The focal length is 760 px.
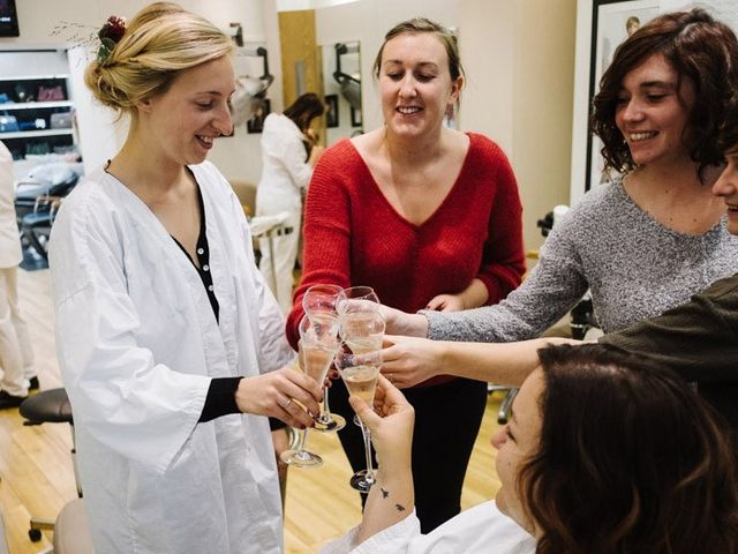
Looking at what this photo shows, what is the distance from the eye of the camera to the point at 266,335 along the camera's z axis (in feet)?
6.54

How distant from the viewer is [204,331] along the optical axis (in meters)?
1.71

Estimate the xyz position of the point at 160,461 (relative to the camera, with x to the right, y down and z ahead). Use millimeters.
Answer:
(-427, 378, 1551)

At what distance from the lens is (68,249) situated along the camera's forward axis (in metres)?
1.54

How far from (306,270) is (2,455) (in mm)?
2899

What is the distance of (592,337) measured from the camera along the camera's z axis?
14.5 ft

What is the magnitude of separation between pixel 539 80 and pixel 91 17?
13.6 ft

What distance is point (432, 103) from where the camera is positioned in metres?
1.89

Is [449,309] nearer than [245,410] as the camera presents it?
No

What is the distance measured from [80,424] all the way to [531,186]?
351cm

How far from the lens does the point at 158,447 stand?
5.06 ft

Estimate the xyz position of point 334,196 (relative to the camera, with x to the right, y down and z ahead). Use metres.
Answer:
(-0.09, -0.20, 1.92)

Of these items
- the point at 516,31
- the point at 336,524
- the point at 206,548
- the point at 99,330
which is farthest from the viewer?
the point at 516,31

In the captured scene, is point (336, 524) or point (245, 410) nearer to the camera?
point (245, 410)

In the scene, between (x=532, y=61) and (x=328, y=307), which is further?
(x=532, y=61)

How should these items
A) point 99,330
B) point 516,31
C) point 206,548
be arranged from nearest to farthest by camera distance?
1. point 99,330
2. point 206,548
3. point 516,31

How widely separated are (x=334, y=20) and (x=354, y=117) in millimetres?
859

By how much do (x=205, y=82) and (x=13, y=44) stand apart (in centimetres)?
558

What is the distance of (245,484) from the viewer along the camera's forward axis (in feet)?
6.08

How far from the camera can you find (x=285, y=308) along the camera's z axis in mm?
6316

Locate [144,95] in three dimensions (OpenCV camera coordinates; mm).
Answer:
(-477, -386, 1605)

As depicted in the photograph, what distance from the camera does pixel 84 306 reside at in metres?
1.50

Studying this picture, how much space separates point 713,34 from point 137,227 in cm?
124
